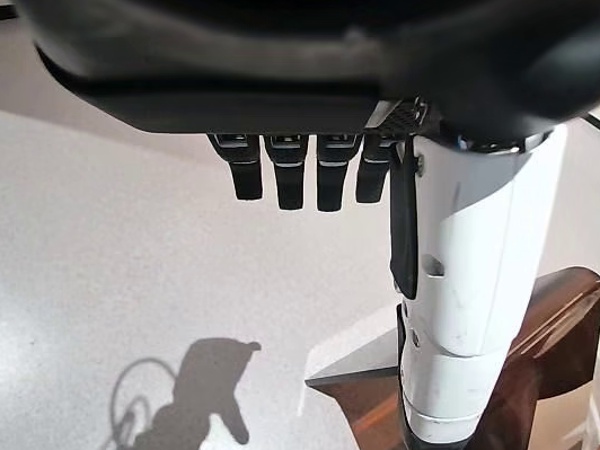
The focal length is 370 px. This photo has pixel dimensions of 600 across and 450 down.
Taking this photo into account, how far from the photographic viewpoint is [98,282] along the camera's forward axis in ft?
2.06

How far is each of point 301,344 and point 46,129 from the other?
0.70 metres

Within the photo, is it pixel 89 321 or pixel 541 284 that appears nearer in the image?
pixel 541 284

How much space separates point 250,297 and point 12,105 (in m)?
0.68

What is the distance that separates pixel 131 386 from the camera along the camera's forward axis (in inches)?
21.60

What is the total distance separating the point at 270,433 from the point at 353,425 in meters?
0.13

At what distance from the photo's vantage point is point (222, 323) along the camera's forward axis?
63.3 cm

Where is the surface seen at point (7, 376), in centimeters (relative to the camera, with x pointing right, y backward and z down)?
(-41.3, -52.4, 21.4)

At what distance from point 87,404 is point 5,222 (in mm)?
360

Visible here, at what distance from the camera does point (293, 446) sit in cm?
54.6

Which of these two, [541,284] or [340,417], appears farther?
[340,417]

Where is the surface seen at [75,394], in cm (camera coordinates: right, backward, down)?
(-32.2, -52.8, 24.3)

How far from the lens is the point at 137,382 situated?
1.814 ft

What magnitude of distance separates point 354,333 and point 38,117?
2.637 ft

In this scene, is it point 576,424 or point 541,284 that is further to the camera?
point 576,424

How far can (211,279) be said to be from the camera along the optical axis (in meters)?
0.68

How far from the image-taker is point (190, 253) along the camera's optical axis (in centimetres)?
69.8

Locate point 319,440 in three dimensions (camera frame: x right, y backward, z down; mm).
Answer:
(30, -556, 333)

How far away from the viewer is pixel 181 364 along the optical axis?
0.58 metres

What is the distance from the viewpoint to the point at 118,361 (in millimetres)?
565

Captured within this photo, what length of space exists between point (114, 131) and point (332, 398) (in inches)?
28.37
